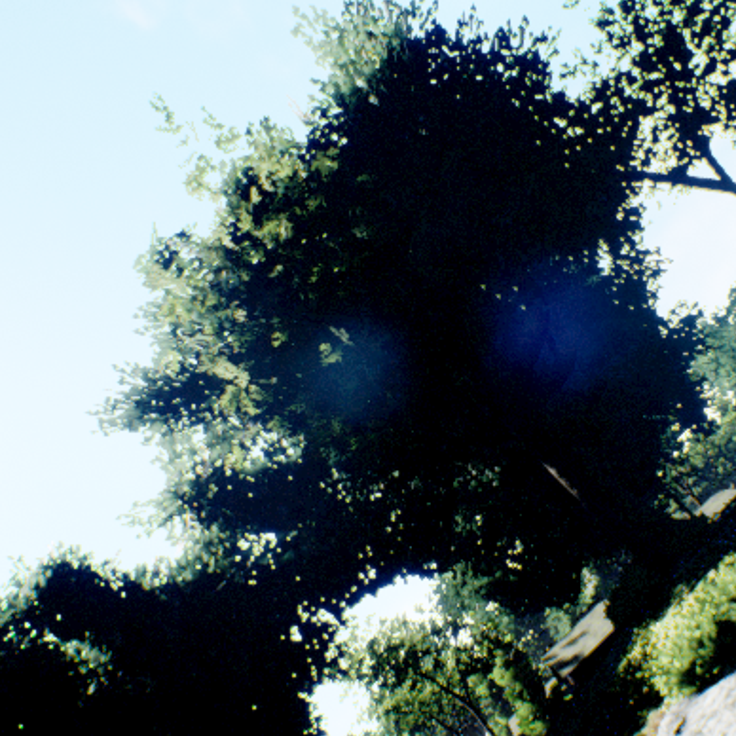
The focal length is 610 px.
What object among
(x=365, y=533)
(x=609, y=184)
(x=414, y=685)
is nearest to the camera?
(x=609, y=184)

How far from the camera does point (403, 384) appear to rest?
2817cm

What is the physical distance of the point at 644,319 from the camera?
1431 inches

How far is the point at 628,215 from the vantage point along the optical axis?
28905mm

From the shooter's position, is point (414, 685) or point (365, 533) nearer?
point (365, 533)

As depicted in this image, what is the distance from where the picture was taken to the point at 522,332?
29.8m

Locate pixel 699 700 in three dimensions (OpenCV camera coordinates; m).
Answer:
(5.74, 5.74, 10.08)

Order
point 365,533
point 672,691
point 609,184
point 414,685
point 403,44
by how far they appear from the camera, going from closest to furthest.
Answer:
point 672,691, point 403,44, point 609,184, point 365,533, point 414,685

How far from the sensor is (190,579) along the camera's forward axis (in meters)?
34.5

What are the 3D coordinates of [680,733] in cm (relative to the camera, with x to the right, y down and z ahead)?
(523, 607, 978)

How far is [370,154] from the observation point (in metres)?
26.6

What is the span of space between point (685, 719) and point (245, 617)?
85.0ft

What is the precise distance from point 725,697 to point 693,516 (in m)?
15.8

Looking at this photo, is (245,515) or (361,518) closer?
(361,518)

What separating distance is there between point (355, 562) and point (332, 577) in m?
1.18

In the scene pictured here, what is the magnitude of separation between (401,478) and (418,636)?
34592mm

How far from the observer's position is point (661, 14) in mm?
23352

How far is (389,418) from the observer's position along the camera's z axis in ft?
89.4

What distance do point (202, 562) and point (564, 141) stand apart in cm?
2706

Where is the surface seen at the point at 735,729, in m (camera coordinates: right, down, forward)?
(5.60, 5.49, 8.82)

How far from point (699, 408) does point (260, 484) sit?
31.2m

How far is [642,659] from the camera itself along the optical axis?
14.3 meters
